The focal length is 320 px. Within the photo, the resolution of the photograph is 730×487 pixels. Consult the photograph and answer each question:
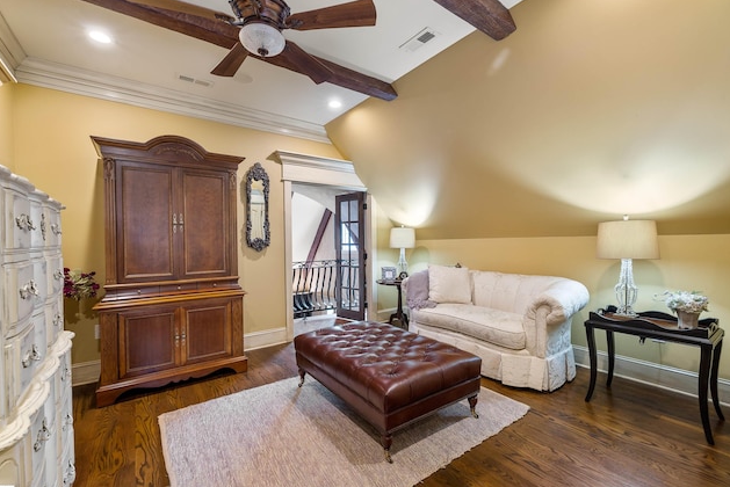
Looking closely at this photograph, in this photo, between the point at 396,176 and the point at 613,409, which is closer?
the point at 613,409

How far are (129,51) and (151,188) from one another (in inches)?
44.8

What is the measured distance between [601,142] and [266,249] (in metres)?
3.63

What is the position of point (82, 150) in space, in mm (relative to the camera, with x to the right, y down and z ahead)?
(-2684, -890, 3034)

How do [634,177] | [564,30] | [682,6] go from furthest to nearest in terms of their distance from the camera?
[634,177] > [564,30] > [682,6]

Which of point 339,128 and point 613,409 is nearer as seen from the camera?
point 613,409

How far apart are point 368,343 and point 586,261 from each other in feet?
8.09

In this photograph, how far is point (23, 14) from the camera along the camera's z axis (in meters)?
2.23

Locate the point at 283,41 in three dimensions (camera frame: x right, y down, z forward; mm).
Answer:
(-466, -1162, 1838)

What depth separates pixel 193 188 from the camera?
3105 millimetres

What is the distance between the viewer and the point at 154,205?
2909 mm

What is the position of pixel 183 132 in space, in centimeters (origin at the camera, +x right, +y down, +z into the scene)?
(-203, -124, 357)

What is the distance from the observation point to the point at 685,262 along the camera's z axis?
274cm

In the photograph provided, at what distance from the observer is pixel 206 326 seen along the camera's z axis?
3.06 metres

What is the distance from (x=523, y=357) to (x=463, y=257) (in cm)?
192

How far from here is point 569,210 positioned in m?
3.25

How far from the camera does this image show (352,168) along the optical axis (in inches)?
191

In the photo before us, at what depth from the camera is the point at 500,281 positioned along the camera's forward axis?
377 centimetres

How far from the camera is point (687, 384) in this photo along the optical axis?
2695 millimetres

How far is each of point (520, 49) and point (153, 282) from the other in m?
3.61

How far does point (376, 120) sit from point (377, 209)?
163cm

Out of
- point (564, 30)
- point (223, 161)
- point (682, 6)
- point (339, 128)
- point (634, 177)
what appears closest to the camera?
point (682, 6)

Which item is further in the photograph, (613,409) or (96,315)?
(96,315)
